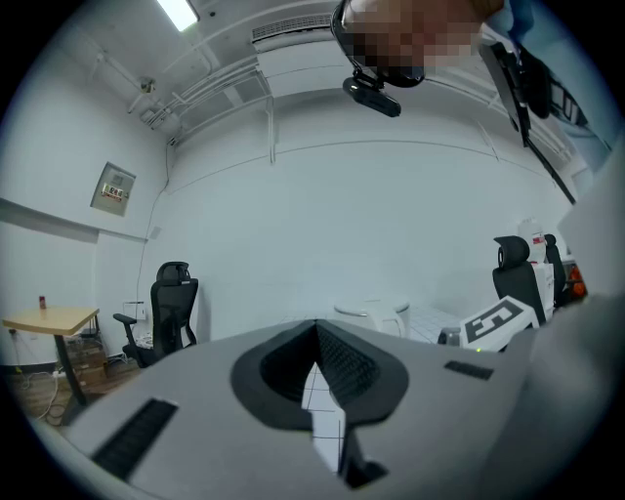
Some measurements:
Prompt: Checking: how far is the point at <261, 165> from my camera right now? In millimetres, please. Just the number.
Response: 1024

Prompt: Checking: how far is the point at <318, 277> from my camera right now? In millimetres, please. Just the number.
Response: 912

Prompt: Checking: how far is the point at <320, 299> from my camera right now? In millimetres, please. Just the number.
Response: 902

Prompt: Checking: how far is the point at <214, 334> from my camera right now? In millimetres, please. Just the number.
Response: 1018

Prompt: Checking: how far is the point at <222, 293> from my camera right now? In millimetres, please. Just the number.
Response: 1019

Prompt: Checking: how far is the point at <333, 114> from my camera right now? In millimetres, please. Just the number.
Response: 954

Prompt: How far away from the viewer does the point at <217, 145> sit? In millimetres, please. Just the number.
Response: 1122

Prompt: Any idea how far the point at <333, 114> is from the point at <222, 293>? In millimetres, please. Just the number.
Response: 1703

